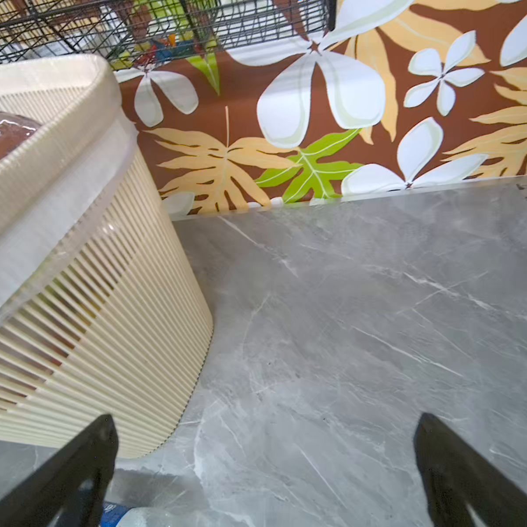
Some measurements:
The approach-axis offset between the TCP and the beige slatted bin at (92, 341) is 9.8 cm.
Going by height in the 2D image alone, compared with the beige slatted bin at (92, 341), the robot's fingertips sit lower.
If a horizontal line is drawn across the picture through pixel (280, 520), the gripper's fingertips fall above it.
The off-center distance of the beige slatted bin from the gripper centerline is 11.4 cm to the left.
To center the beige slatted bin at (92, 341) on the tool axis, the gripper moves 11.4 cm to the left and 4.9 cm down.
